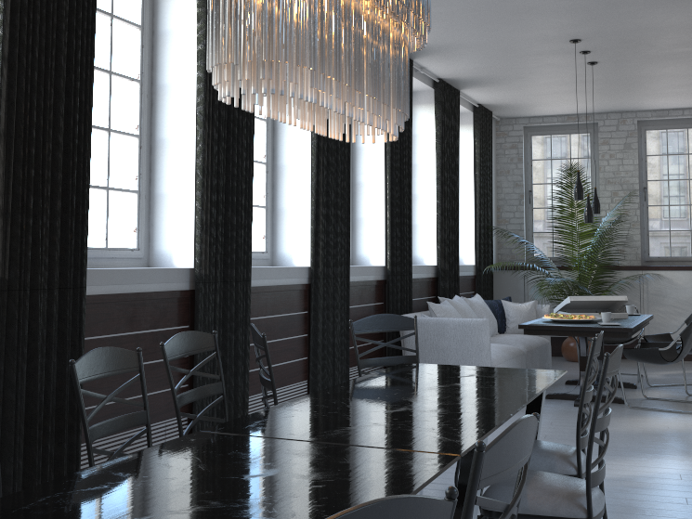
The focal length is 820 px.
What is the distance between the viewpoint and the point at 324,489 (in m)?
2.04

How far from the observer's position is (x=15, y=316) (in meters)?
3.66

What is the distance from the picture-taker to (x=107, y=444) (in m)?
4.35

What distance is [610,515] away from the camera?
4.14m

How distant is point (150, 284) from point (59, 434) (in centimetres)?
100

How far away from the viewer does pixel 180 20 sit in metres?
5.08

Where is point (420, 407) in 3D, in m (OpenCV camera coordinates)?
(0.28, 0.56, 3.17)

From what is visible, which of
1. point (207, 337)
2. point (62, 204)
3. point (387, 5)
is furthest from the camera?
point (62, 204)

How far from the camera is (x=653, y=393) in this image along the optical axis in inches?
312

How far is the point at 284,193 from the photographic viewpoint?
21.4 feet

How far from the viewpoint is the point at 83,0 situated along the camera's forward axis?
4013mm

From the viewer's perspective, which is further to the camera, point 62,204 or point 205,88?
point 205,88

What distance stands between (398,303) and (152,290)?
357 cm

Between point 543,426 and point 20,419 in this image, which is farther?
point 543,426

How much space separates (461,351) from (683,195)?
18.2 feet

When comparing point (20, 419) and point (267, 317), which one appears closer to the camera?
point (20, 419)

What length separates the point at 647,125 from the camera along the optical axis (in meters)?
11.1

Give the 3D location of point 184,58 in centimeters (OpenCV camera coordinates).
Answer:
(-101, -125, 506)

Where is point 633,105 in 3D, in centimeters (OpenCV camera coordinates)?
(379, -203, 1069)

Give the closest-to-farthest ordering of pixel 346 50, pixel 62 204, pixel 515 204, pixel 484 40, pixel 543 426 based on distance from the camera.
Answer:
pixel 346 50
pixel 62 204
pixel 543 426
pixel 484 40
pixel 515 204

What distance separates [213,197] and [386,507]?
417 centimetres

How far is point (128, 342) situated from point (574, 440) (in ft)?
10.5

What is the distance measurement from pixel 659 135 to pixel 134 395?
8870 mm
